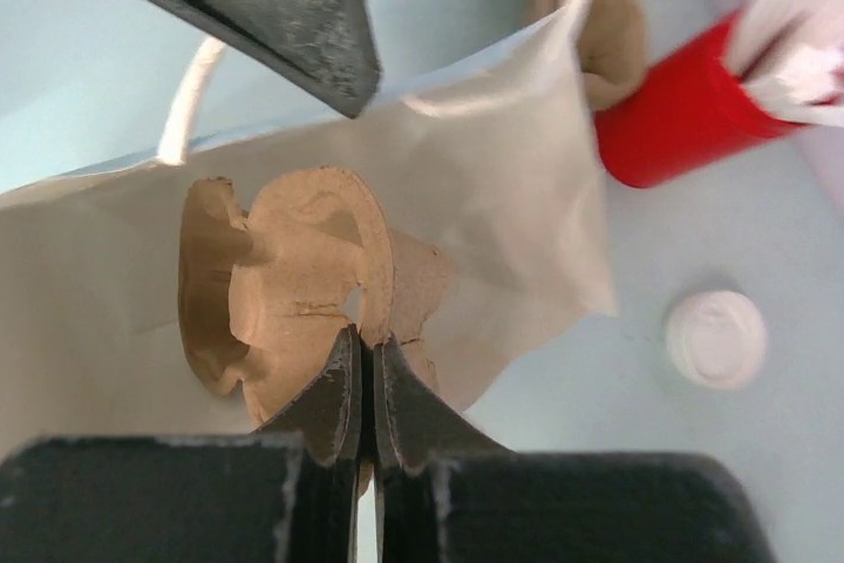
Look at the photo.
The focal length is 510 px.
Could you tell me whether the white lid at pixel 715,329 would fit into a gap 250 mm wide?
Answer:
yep
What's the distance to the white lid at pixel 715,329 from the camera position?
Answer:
around 475 mm
